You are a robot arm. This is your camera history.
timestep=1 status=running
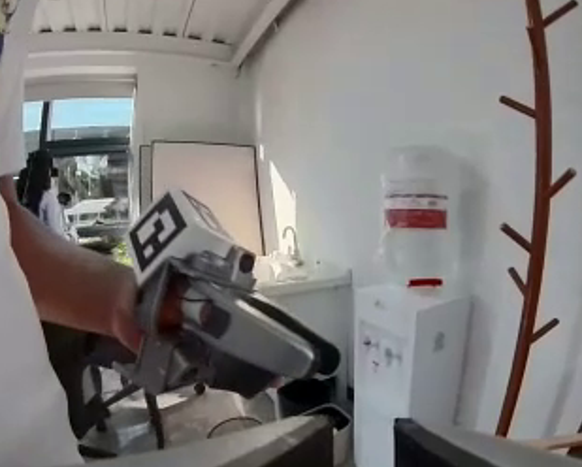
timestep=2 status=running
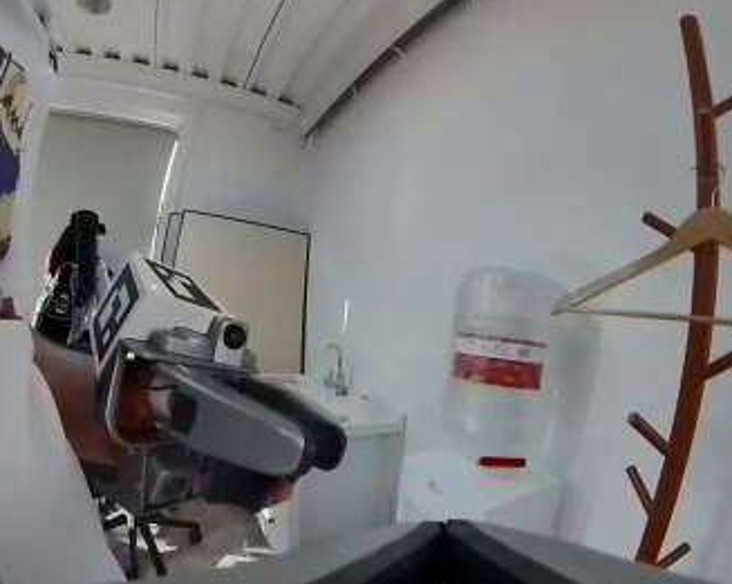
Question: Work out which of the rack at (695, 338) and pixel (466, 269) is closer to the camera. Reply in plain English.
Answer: In the depth comparison of the rack at (695, 338) and pixel (466, 269), the closer one is the rack at (695, 338).

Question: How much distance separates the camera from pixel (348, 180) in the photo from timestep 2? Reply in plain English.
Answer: The camera is separated from pixel (348, 180) in the photo from timestep 2 by 218.3 cm.

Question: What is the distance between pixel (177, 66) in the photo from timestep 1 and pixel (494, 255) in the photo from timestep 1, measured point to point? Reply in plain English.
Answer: A string stretched from pixel (177, 66) in the photo from timestep 1 to pixel (494, 255) in the photo from timestep 1 would measure 342.0 cm.

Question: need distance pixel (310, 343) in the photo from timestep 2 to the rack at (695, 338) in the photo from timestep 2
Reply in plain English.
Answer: Measured in 3D, the distance from pixel (310, 343) in the photo from timestep 2 to the rack at (695, 338) in the photo from timestep 2 is 224.7 cm.

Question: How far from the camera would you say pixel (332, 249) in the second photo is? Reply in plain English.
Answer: The camera is separated from pixel (332, 249) in the second photo by 221.7 cm.

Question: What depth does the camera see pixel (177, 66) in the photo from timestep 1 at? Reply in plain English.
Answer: Relative to the camera, pixel (177, 66) in the photo from timestep 1 sits at a depth of 292.5 cm.

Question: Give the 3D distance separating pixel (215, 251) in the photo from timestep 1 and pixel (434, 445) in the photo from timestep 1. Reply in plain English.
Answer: A straight line from pixel (215, 251) in the photo from timestep 1 to pixel (434, 445) in the photo from timestep 1 would be 20.3 cm long.

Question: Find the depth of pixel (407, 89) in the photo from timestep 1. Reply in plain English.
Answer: Measured from the camera, pixel (407, 89) in the photo from timestep 1 is 106.5 cm away.

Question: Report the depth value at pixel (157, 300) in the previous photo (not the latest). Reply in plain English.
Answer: The distance between the lens and pixel (157, 300) in the previous photo (not the latest) is 19.8 cm.

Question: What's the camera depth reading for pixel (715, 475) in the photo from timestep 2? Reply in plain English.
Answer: In camera coordinates, pixel (715, 475) in the photo from timestep 2 has a depth of 35.2 cm.

